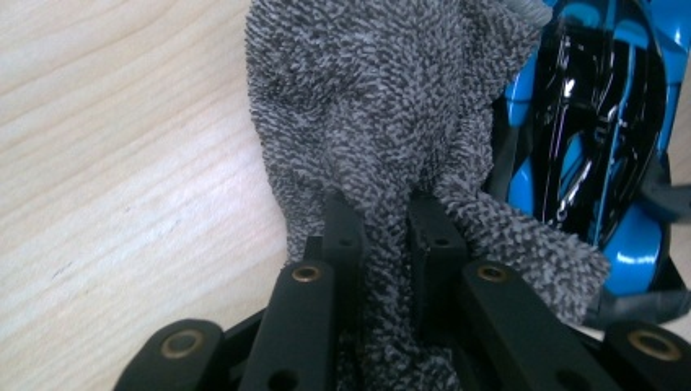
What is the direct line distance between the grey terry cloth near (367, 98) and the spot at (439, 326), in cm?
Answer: A straight line from the grey terry cloth near (367, 98) to the spot at (439, 326) would be 5 centimetres long.
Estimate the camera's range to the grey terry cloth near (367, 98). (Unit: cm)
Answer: From where the picture was taken, the grey terry cloth near (367, 98) is about 8 centimetres away.
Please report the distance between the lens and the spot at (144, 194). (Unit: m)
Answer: The camera is separated from the spot at (144, 194) by 0.12 metres.
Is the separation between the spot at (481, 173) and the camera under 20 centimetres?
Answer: yes
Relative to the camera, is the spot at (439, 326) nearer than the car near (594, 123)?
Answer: yes
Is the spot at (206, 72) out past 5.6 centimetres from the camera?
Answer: yes
